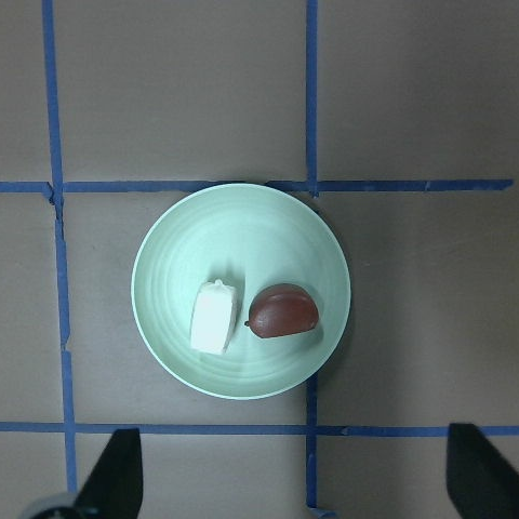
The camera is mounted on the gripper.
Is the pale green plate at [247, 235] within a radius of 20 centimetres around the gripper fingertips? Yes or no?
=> No
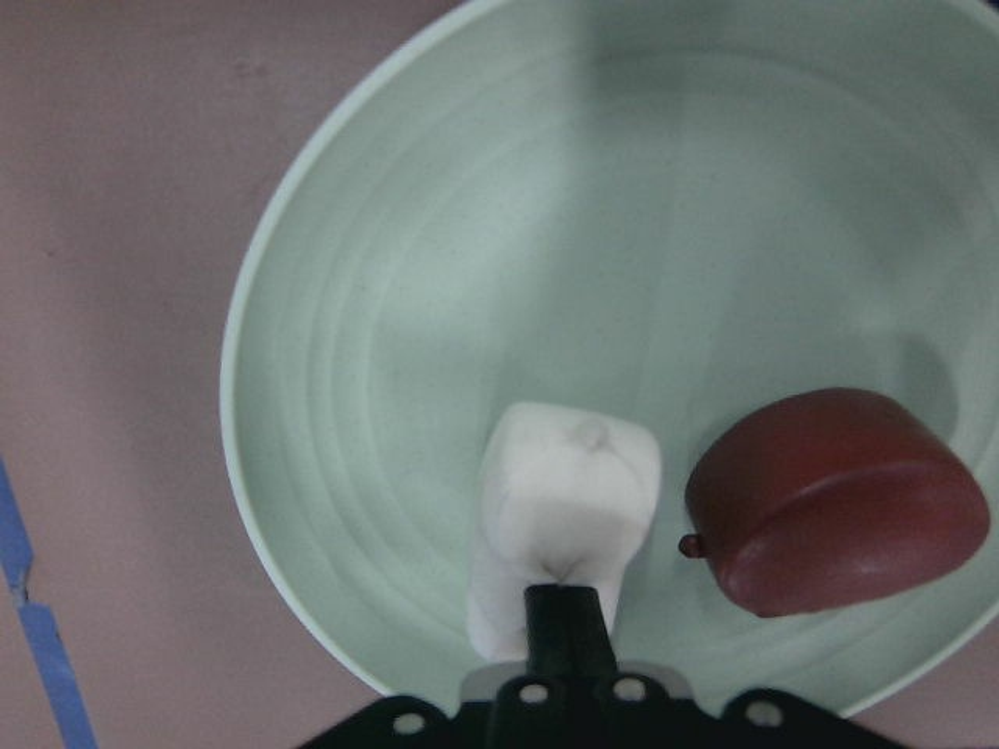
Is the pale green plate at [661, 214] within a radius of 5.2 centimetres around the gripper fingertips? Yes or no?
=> No
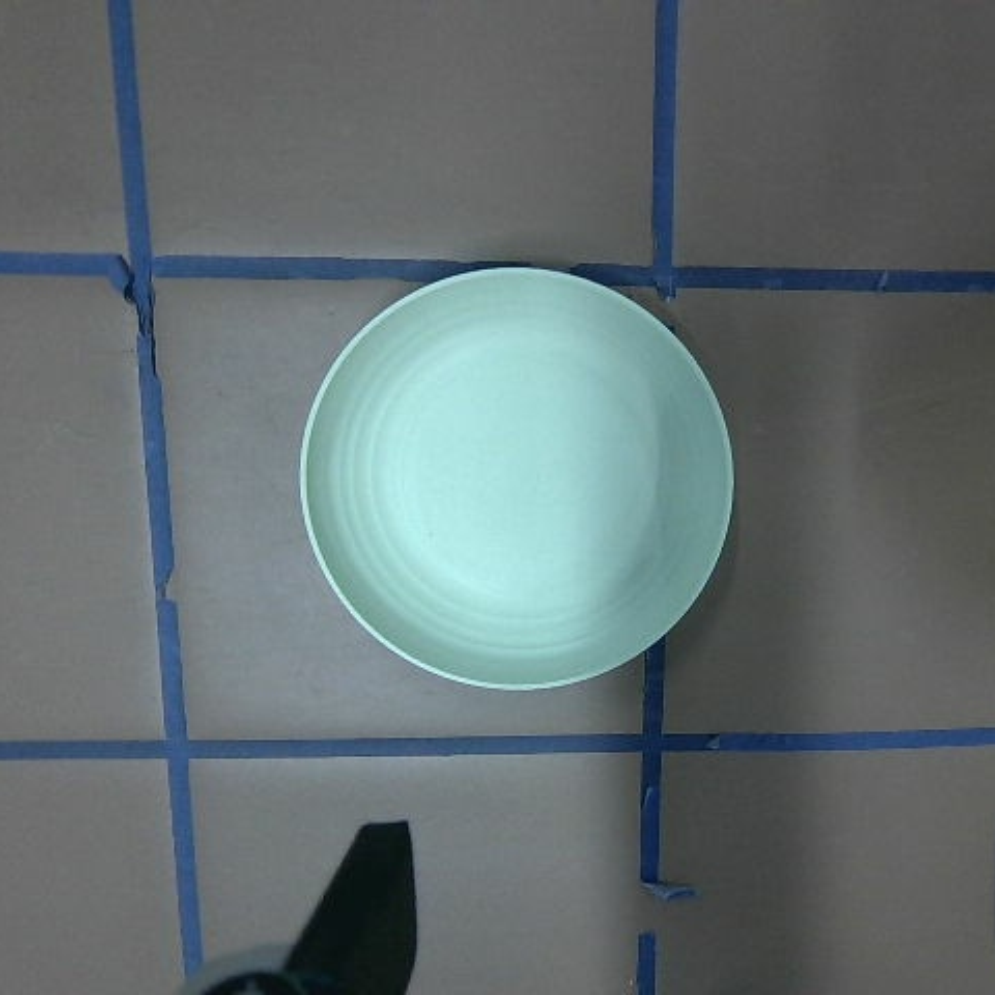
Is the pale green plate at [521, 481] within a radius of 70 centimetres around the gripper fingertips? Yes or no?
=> Yes
